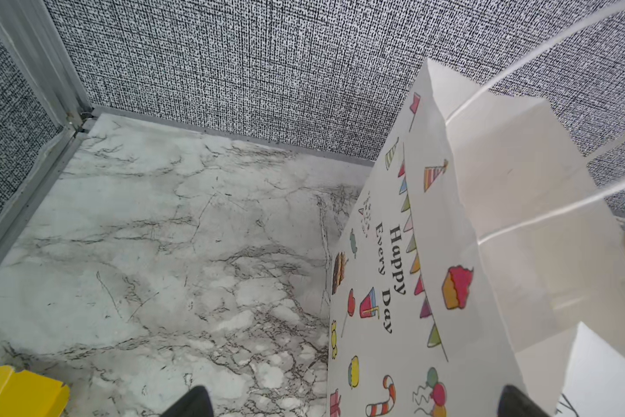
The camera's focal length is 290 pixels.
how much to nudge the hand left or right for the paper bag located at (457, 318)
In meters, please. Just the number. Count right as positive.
0.045
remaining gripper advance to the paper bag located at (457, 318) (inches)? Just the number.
1.3
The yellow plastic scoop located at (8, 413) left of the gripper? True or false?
True
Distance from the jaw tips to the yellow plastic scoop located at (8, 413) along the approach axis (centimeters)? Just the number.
9.8
